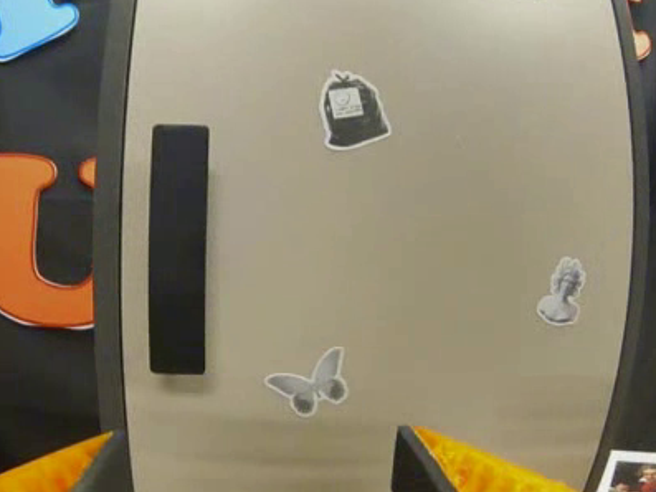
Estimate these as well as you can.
Query: Could you figure out which of the coaster at x=646, y=482 and the beige cabinet door at x=382, y=236 is farther away?
Result: coaster
Query: Could you figure out which of the spot at x=602, y=284 and the spot at x=328, y=89 is farther away?
Result: spot at x=602, y=284
Query: Could you figure out which of the spot at x=149, y=302 and the spot at x=81, y=261 is farther away?
Result: spot at x=81, y=261
Query: Camera-to-spot at x=484, y=5 range? Report lengths in cm. Round it. Number only.
Result: 33
Query: Report the depth value at the spot at x=227, y=433. Report lengths in cm. Round it. Number only.
Result: 31
Query: Tell me the distance from the viewpoint to the spot at x=630, y=35. Report lengths in cm. Round it. Number only.
Result: 36
Query: I need the actual distance from the beige cabinet door at x=382, y=236 to the coaster at x=646, y=482, not the on-screen one. Report lengths in cm. Round it. Number only.
Result: 65
